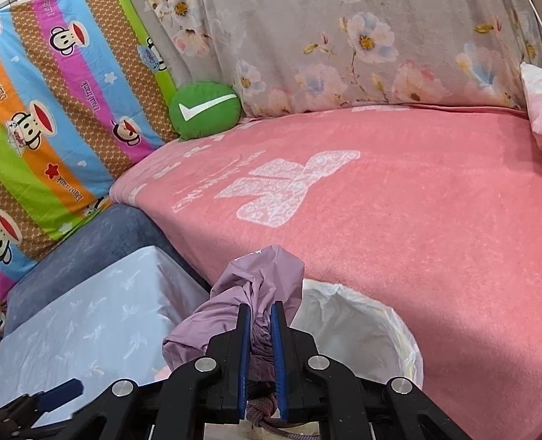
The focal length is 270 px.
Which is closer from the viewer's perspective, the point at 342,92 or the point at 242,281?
the point at 242,281

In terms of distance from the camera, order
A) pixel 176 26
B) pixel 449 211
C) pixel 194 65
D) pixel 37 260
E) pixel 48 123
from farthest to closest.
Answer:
pixel 194 65, pixel 176 26, pixel 37 260, pixel 48 123, pixel 449 211

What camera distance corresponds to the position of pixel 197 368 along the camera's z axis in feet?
0.227

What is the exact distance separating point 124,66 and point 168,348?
4.226ft

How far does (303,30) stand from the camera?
2.406 feet

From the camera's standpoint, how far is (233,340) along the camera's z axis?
0.088m

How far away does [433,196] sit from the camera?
1.088 feet

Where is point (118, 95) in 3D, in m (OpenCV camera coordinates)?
(-0.669, -0.580, 0.964)

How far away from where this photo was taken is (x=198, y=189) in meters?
0.611

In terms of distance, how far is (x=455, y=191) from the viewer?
321 millimetres

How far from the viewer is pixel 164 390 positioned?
0.059 m

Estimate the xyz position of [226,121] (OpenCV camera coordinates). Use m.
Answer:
(-0.203, -0.464, 1.181)

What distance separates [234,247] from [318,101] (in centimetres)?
74.9

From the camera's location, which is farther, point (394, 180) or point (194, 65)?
point (194, 65)

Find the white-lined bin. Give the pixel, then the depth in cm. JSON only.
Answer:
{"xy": [367, 325], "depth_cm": 26.8}

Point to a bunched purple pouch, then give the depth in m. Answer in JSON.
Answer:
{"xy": [255, 291], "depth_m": 0.130}

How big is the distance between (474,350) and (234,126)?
1247 millimetres

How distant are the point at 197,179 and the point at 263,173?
0.211 m

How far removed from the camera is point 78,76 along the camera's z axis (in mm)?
790
